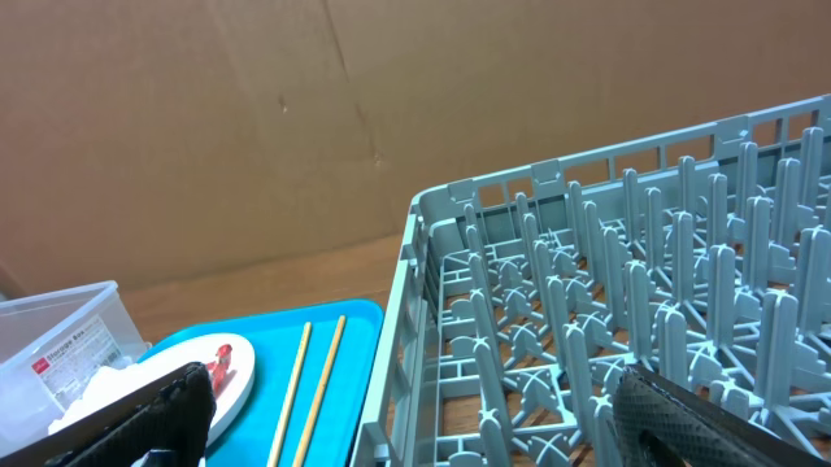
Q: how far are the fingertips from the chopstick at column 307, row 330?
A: ~390 millimeters.
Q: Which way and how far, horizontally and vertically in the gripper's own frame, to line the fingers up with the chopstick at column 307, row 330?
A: Left: 117 millimeters, down: 218 millimeters.
